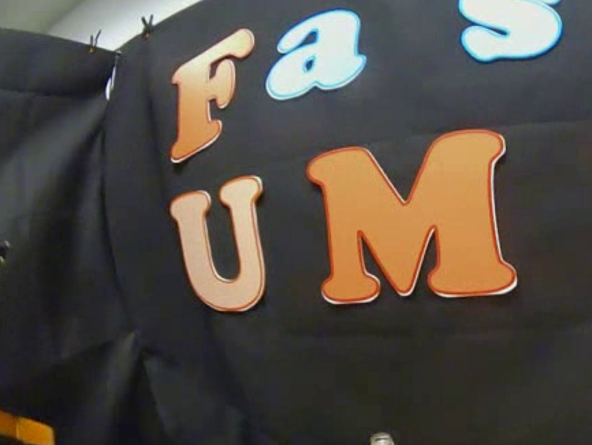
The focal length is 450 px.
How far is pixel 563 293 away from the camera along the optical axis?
1.963 ft

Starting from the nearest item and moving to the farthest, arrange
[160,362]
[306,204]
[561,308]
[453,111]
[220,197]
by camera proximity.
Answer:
1. [561,308]
2. [453,111]
3. [306,204]
4. [220,197]
5. [160,362]

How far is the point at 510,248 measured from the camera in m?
0.651

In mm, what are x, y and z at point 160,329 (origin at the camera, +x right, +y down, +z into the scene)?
(-425, 313, 1228)

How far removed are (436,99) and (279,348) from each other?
64.8 cm

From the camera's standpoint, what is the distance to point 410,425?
756 millimetres

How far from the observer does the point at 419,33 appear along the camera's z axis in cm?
76.2

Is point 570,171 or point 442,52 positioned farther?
point 442,52

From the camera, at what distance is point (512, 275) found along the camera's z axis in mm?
647

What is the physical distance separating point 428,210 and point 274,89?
0.474 m

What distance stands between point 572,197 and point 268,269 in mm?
618

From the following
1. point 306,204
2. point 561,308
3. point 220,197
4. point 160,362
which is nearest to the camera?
point 561,308

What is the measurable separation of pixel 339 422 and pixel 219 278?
1.490 feet

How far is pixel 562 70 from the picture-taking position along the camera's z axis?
0.613 metres

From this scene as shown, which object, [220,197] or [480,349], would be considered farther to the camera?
[220,197]

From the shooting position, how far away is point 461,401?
696 millimetres

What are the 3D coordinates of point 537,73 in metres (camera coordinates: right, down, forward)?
(0.376, -0.310, 0.636)

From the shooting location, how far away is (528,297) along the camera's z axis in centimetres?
63.2

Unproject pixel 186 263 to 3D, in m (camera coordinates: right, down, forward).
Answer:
(-0.288, 0.101, 1.104)

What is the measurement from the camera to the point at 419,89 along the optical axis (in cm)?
75.3

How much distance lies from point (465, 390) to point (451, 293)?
0.685 feet

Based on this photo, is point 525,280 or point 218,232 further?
point 218,232

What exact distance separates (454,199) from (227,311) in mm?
601
